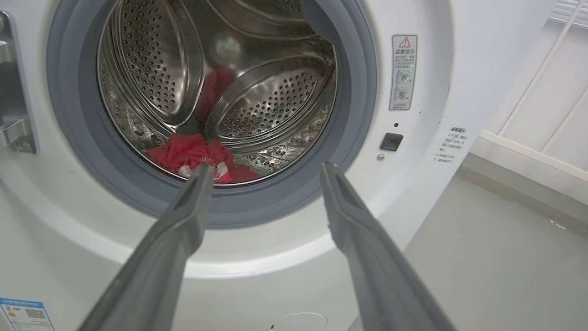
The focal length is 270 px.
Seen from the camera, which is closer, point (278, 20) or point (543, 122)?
point (278, 20)

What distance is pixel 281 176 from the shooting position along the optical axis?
1.353 feet

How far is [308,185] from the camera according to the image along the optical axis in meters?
0.358

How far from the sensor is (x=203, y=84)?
628 millimetres

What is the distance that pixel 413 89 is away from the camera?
30.9 cm

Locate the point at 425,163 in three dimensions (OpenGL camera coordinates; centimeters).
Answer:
(16.0, 0.2, -34.6)

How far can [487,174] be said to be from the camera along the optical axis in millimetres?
1556

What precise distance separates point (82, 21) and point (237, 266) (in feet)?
1.162

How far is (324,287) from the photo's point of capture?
0.459m

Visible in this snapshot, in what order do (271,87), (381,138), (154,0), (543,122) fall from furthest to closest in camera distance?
(543,122), (271,87), (154,0), (381,138)

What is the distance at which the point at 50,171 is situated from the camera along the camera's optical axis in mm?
286

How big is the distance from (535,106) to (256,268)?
6.485ft

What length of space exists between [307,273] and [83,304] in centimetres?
34.7

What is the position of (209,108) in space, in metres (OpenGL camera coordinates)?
(-0.212, 0.141, -0.663)

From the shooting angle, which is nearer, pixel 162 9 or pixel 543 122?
pixel 162 9

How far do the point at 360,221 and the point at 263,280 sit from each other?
0.387m

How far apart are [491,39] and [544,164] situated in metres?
2.021

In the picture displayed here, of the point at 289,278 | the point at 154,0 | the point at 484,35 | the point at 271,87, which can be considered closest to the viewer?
the point at 484,35

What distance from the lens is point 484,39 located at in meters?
0.270

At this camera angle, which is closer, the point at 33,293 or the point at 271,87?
the point at 33,293

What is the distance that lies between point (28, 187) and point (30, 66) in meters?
0.145

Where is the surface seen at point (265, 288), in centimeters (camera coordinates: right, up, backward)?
(-4.6, -19.5, -43.4)

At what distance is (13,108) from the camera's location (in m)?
0.238
